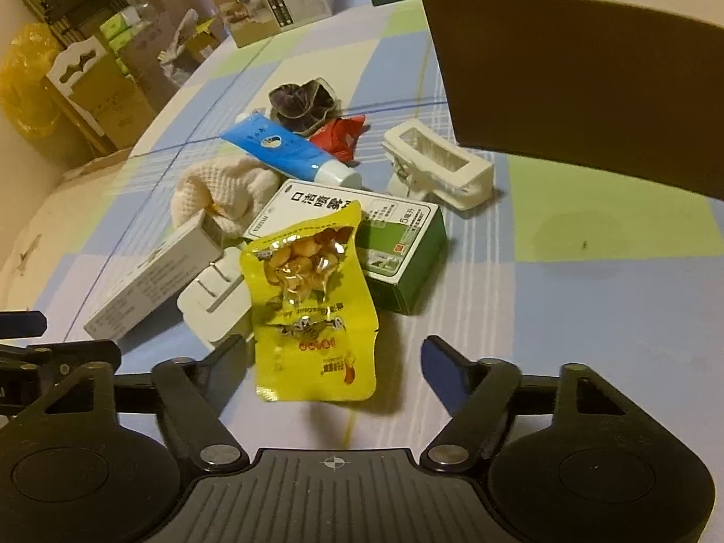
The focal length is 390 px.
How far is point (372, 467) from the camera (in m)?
0.055
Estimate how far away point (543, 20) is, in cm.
16.3
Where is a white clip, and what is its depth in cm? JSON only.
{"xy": [428, 162], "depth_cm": 23.8}
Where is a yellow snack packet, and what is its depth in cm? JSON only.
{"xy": [313, 310], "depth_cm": 19.7}
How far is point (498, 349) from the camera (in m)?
0.179
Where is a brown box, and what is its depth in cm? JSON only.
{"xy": [590, 52], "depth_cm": 16.0}
